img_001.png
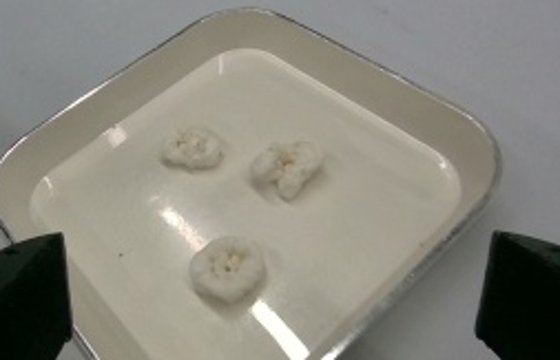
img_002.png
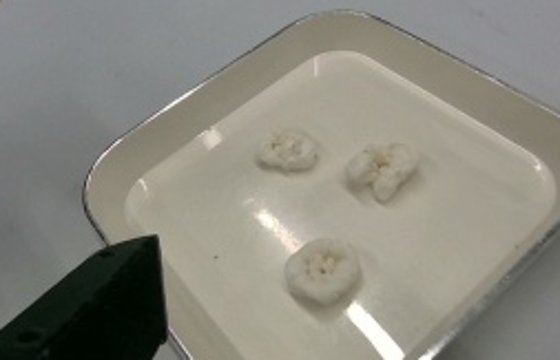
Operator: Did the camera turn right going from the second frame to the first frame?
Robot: yes
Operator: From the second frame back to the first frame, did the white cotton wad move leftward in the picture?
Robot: yes
